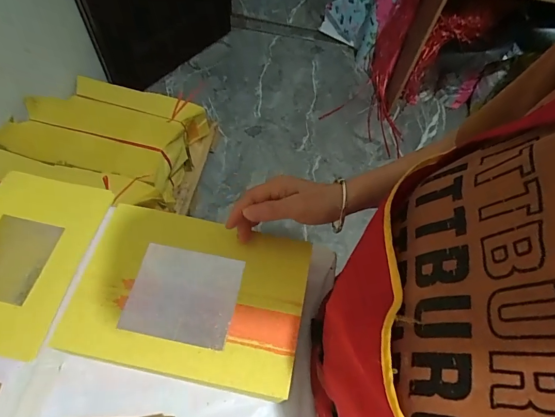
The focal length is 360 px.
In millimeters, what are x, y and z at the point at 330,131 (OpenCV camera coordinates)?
(268, -386, 1821)

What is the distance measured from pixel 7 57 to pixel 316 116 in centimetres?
133.1

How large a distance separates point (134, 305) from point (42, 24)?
4.639 feet

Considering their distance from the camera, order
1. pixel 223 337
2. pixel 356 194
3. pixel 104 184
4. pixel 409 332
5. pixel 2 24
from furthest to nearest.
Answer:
pixel 2 24
pixel 104 184
pixel 356 194
pixel 223 337
pixel 409 332

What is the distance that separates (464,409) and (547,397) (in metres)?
0.03

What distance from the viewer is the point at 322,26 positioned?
2.21 meters

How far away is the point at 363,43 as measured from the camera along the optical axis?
6.580ft

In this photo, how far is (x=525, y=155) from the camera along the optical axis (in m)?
0.18

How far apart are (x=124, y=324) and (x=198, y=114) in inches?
47.36

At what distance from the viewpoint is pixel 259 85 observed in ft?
6.44

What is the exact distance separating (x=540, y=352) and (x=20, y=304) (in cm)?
50.4

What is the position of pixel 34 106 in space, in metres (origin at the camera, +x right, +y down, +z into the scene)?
(-0.726, -0.304, 1.067)

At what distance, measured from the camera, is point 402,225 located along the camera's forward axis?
0.24m

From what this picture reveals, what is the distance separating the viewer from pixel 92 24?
4.918ft

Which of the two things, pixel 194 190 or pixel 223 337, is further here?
pixel 194 190

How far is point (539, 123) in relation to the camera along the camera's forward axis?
7.56 inches

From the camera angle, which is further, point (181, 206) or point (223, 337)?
point (181, 206)

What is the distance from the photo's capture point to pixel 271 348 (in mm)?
344

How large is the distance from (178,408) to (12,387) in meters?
0.19

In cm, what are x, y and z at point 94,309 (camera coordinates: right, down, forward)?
(-17.7, 9.8, 34.9)

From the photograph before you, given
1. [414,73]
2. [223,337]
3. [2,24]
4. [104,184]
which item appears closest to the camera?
[223,337]

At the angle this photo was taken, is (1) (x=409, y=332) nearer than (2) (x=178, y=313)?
Yes

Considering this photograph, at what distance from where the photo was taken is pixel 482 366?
16.0cm
